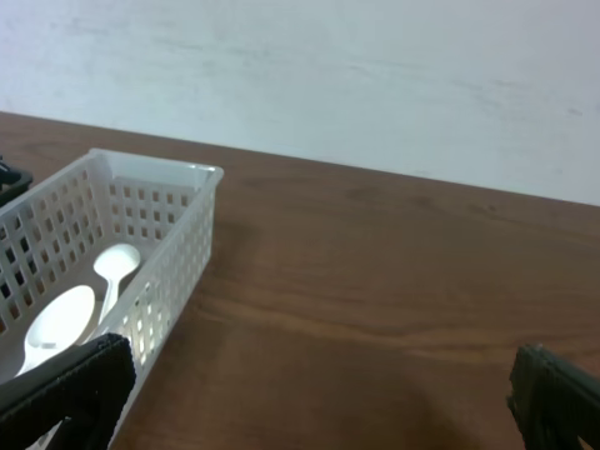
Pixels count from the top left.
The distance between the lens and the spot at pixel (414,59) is 51.9 cm.
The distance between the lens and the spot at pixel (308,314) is 34.7 cm.
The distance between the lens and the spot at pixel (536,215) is 54.3 cm.
